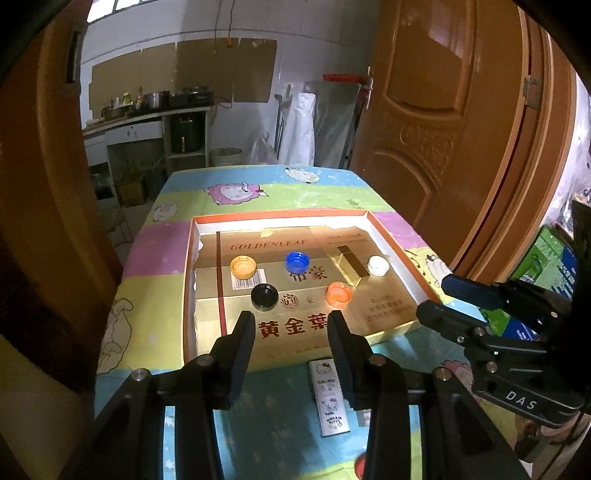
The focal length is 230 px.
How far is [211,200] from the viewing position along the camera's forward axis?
420 mm

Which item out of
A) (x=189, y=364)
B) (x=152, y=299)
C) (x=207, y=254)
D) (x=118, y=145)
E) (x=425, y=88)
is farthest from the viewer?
(x=118, y=145)

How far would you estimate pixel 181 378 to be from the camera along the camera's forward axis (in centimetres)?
6.4

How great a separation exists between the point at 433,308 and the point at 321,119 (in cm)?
189.6

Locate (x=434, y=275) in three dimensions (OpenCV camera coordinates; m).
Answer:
(0.243, 0.030, 0.332)

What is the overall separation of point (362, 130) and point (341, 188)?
73.1 cm

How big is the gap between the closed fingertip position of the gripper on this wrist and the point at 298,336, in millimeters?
107

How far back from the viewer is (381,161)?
908 mm

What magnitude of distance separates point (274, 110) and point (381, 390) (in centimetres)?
223.1

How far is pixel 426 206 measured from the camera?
2.222 ft

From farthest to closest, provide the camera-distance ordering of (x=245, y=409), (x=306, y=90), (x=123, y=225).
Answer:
(x=306, y=90) > (x=123, y=225) > (x=245, y=409)

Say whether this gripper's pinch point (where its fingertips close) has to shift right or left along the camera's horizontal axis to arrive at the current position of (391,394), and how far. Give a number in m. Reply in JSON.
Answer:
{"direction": "right", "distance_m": 0.032}

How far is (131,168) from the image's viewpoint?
1418mm

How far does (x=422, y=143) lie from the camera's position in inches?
24.87

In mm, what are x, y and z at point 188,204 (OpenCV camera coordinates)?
(-202, -104, 400)

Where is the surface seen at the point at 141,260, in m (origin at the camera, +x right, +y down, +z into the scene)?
(-0.216, 0.004, 0.273)

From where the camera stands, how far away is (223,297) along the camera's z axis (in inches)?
9.63

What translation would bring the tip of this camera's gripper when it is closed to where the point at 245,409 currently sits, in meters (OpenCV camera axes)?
(-0.041, 0.099, 0.034)

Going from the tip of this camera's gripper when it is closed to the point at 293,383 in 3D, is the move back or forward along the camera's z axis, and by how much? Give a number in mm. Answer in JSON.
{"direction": "forward", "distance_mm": 59}

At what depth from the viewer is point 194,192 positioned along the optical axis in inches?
17.37

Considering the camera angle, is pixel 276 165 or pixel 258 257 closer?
pixel 258 257

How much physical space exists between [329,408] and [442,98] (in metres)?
0.855

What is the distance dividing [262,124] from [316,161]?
678 millimetres

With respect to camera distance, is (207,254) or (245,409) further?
(207,254)

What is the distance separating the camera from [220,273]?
0.269 meters

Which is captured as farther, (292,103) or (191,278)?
(292,103)

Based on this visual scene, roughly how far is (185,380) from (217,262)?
9.12 inches
